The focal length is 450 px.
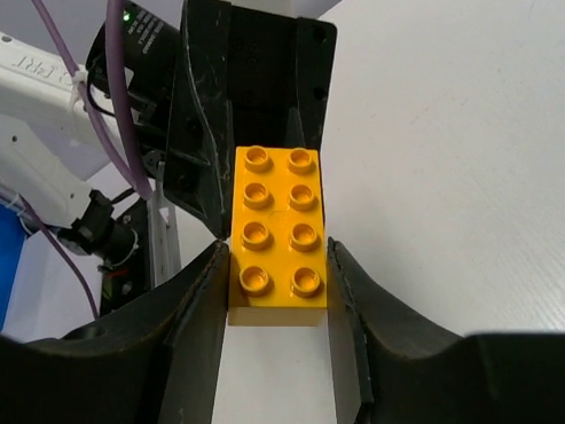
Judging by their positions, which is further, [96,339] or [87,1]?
[87,1]

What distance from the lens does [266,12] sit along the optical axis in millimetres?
224

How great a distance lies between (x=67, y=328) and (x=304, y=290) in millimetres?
717

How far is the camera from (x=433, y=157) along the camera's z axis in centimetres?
51.3

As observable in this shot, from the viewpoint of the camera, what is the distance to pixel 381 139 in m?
0.57

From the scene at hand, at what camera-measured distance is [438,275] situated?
43.7 cm

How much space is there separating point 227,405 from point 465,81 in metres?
0.47

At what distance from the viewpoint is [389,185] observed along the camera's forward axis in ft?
1.73

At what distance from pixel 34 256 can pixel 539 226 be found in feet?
3.02

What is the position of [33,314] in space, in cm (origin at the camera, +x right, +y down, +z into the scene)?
(-44.5, 18.3, 81.9)

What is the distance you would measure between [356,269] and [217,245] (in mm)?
45

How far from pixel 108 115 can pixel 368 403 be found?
34.1 centimetres

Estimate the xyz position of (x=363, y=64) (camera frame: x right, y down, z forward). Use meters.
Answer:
(0.125, -0.225, 0.675)

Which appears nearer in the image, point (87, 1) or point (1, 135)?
point (1, 135)

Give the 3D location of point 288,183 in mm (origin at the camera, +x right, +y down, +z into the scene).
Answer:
(2, -10, 158)

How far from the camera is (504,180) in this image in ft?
1.47

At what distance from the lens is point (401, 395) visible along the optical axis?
52mm

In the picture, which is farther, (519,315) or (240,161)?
(519,315)

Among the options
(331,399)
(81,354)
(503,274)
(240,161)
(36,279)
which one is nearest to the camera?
(81,354)

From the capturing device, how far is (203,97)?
19.8 cm

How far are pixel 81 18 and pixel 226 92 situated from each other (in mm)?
715

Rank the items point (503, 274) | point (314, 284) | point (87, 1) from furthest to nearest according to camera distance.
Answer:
point (87, 1)
point (503, 274)
point (314, 284)

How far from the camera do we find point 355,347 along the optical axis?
0.08m
